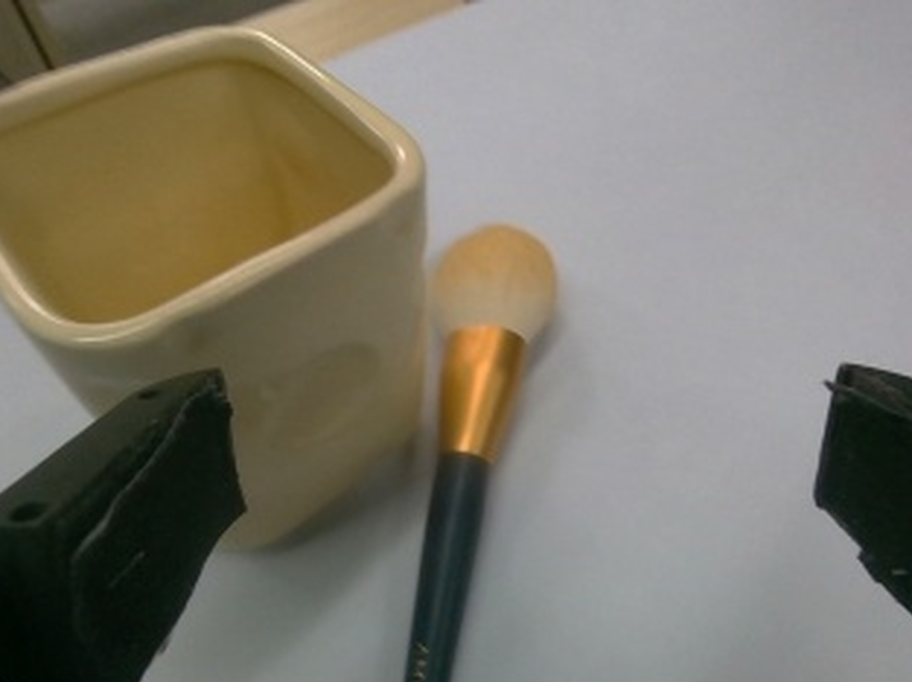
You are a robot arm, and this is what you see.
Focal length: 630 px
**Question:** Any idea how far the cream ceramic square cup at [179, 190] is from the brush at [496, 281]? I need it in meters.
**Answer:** Best guess: 0.104 meters.

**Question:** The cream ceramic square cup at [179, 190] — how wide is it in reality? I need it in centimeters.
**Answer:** Best guess: 8.2 centimeters.

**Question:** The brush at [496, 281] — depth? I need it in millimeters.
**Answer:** About 222 millimeters.

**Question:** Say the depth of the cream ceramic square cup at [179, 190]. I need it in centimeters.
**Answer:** Its depth is about 17.4 centimeters.

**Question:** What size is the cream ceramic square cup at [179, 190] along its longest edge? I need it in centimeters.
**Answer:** Approximately 12.7 centimeters.

